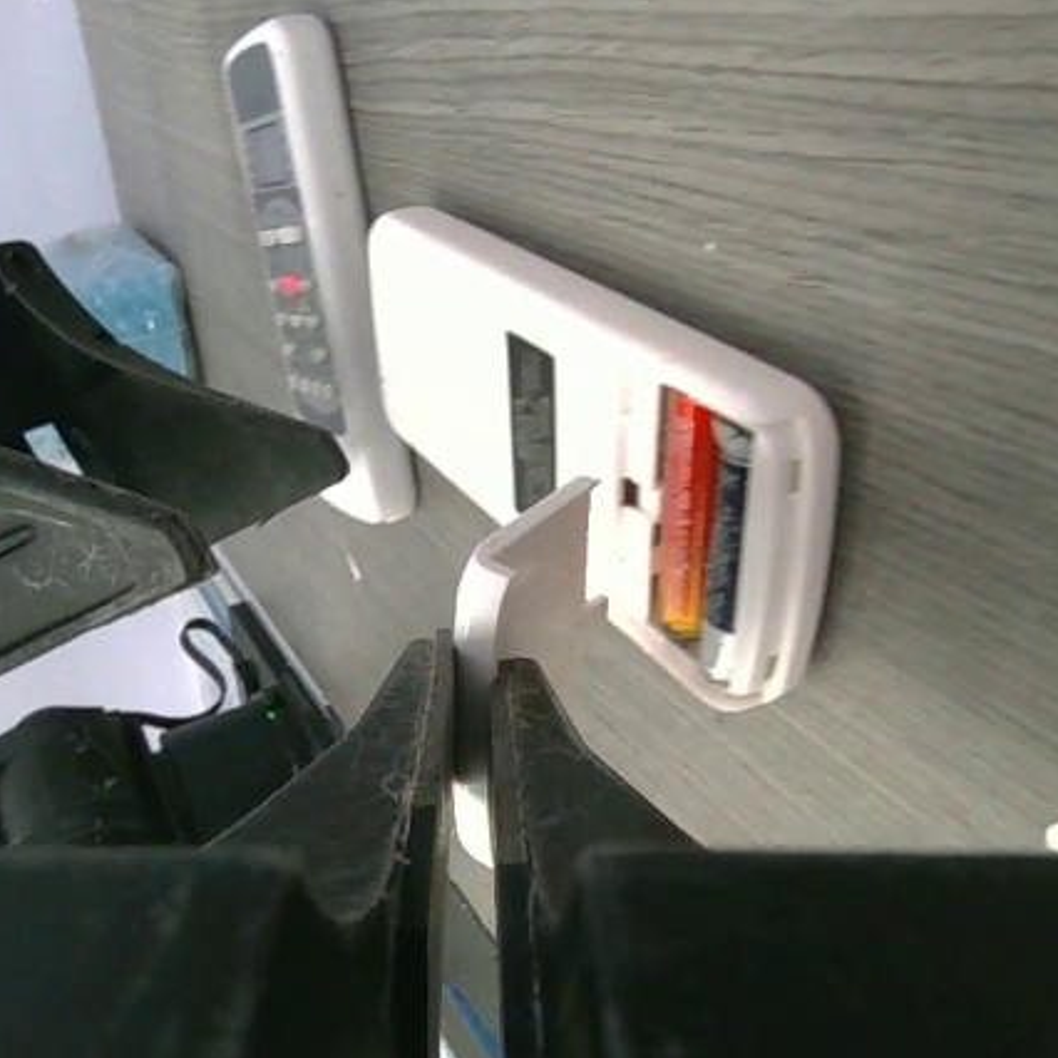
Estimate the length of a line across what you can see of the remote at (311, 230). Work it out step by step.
Real span ≈ 13.0 cm
Edges: (272, 21), (365, 519)
Span in the image = √((365 − 272)² + (519 − 21)²) = 507 px
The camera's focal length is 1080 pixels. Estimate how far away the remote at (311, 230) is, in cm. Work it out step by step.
Distance = focal length × real span / span in the image = 1080 × 13.0 / 507 = 27.7 cm
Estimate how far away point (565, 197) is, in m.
0.196
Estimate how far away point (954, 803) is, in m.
0.152
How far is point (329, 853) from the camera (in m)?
0.079
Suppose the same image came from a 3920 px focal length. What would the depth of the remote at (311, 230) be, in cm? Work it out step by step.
Distance = focal length × real span / span in the image = 3920 × 13.0 / 507 = 100.5 cm
